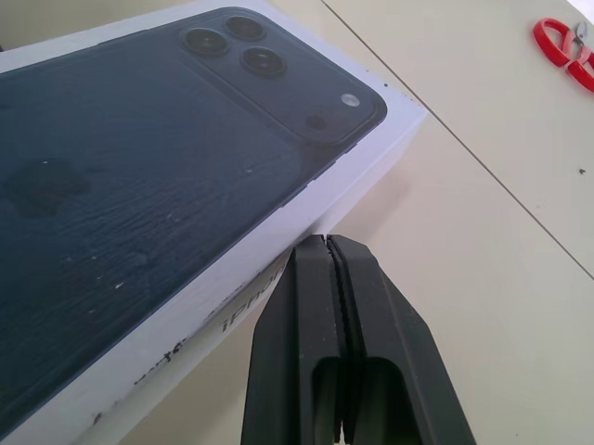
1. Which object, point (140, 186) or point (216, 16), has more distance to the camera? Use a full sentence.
Of point (140, 186) and point (216, 16), the one farther from the camera is point (216, 16).
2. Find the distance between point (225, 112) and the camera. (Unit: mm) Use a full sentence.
In camera coordinates, point (225, 112) has a depth of 109 millimetres.
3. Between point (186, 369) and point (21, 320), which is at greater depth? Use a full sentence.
Looking at point (186, 369) and point (21, 320), the one further back is point (186, 369).
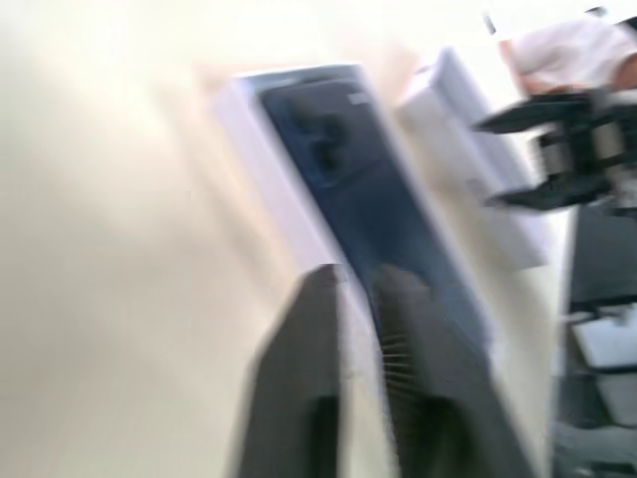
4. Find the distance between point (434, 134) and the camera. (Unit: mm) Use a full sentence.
In camera coordinates, point (434, 134) has a depth of 304 millimetres.
